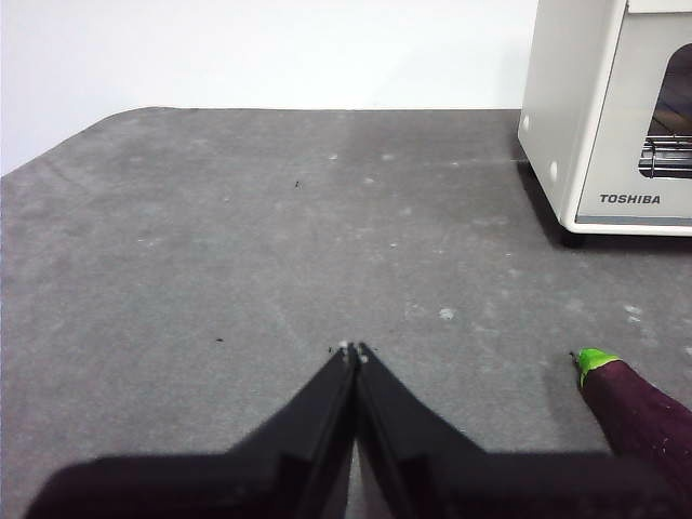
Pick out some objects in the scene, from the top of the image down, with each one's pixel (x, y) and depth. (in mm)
white toaster oven: [604, 132], 328 mm
purple eggplant: [637, 418], 228 mm

